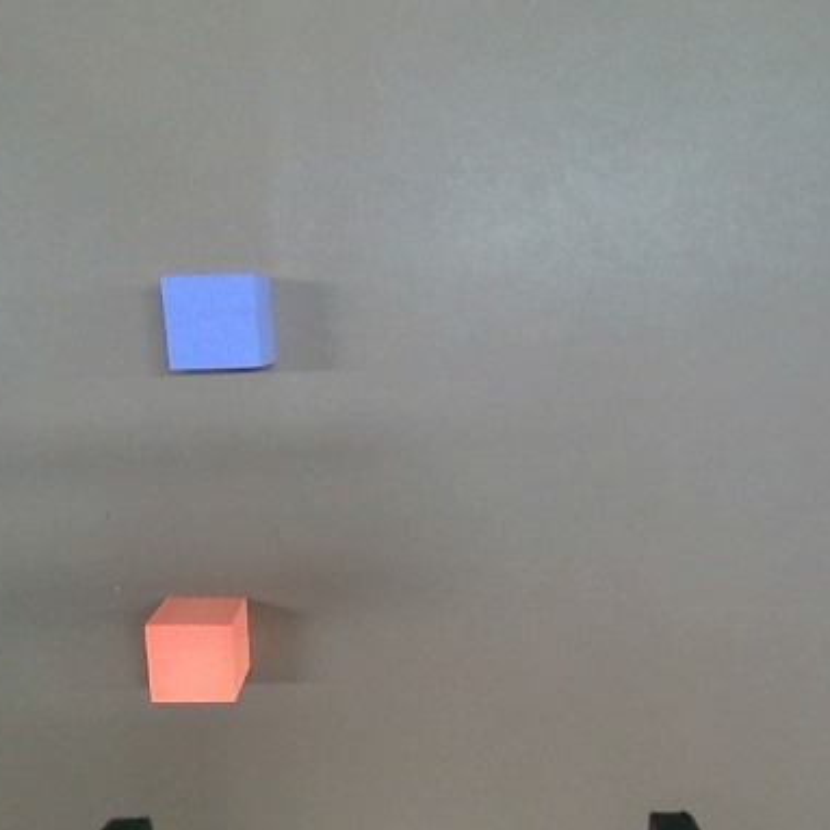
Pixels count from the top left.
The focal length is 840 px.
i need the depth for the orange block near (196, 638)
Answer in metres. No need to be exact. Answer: 0.60
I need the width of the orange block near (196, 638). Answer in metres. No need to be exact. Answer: 0.07
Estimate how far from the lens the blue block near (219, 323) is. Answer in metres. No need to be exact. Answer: 0.54
